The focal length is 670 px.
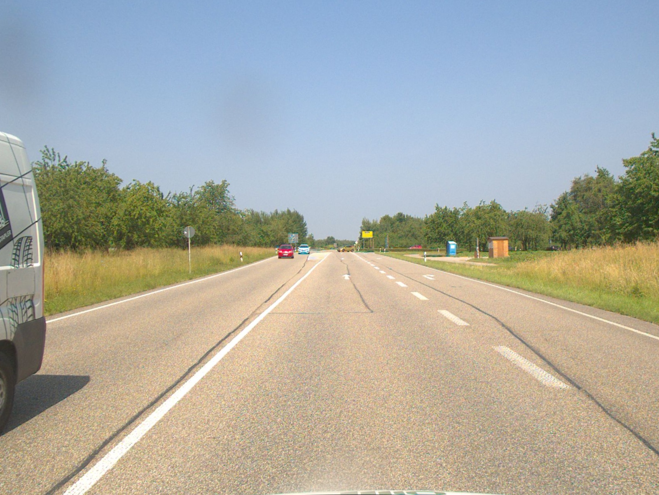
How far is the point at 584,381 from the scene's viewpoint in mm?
7575

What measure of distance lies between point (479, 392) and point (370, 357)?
7.93 feet

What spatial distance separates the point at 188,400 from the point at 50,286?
173 cm

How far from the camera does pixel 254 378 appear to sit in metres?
7.97

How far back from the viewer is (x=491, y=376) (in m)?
8.04

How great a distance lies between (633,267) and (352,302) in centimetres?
1047

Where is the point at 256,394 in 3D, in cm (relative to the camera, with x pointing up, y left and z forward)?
(-149, 77, 714)

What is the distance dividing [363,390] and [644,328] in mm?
7614

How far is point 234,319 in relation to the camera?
47.4 feet

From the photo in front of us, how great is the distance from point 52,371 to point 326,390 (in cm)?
279

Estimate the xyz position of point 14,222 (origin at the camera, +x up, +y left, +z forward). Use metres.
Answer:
(0.20, 2.64, 5.70)

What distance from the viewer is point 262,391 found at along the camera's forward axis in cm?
731

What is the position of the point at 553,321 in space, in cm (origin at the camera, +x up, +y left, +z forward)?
(-146, -466, 1368)

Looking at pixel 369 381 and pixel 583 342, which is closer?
pixel 369 381

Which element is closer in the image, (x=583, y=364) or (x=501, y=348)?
(x=583, y=364)

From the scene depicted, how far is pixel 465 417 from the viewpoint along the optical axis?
623 centimetres

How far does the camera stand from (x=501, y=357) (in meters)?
9.24

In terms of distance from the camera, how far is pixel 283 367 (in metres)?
8.70

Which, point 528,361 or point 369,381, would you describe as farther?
point 528,361

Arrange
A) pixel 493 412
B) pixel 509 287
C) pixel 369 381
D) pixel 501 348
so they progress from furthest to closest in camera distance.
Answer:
pixel 509 287 → pixel 501 348 → pixel 369 381 → pixel 493 412

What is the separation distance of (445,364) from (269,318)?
21.1 ft

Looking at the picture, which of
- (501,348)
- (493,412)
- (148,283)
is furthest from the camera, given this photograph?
(148,283)

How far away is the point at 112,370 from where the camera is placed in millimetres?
8676
